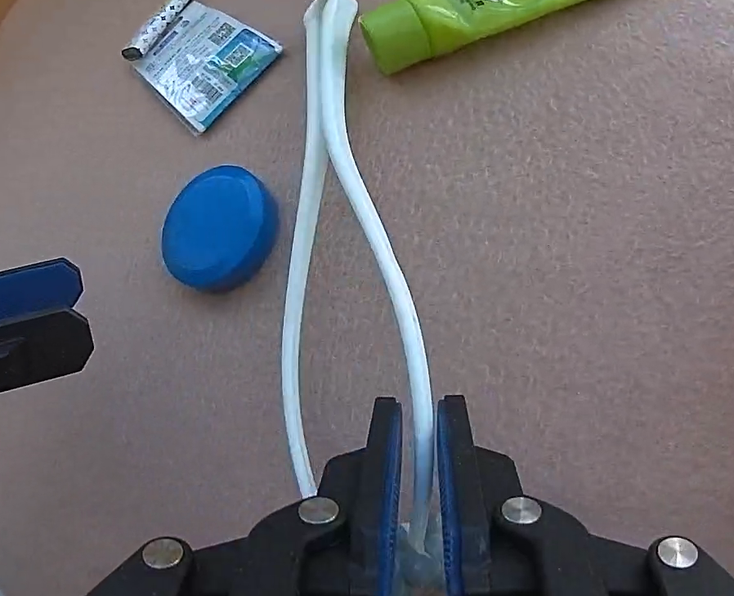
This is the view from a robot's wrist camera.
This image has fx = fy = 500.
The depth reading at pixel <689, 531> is 11.2 centimeters.
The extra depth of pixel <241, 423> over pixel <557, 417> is 3.6 centimeters.
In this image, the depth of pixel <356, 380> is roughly 16.1 centimeters.
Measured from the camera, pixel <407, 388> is 15.4 centimeters away.
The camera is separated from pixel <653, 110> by 14.8 centimeters.
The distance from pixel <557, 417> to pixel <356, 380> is 6.3 centimeters.
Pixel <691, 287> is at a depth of 13.0 centimeters.
